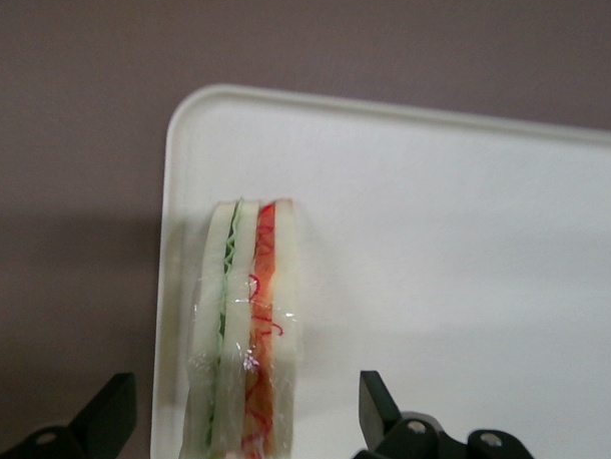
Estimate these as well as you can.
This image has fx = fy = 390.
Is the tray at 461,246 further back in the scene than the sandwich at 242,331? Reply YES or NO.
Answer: YES
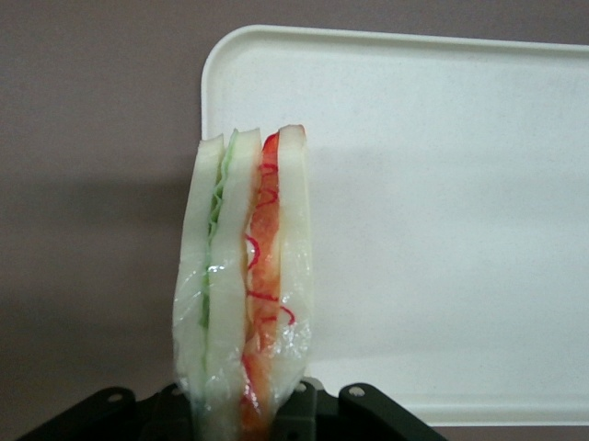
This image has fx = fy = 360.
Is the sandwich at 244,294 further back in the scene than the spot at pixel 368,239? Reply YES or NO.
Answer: NO
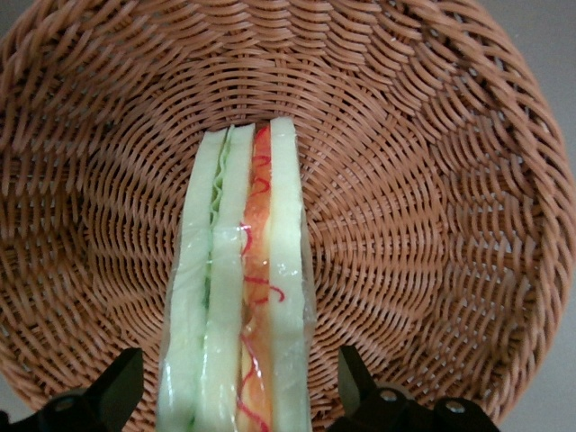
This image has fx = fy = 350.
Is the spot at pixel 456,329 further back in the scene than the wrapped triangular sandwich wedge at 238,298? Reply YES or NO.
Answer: YES
